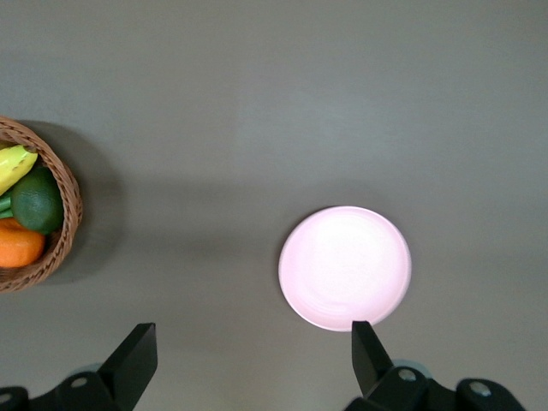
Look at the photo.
Prompt: Estimate how much forward motion is left before the fingertips draw even with the banana at (18, 158).
A. 16 cm
B. 11 cm
C. 25 cm
D. 39 cm
Response: C.

Prompt: Camera frame question: should the TCP go up or down to point at the banana at (18, 158)?
A. up
B. down
Response: A.

Prompt: remaining TCP advance to the pink plate at (345, 267)?
A. 34 cm
B. 17 cm
Response: A.

Prompt: Should the TCP slide left or right to align with the pink plate at (345, 267)?
A. left
B. right
Response: B.

Prompt: How far should you strafe to line up with the banana at (18, 158)?
A. 30 cm left
B. 30 cm right
Response: A.

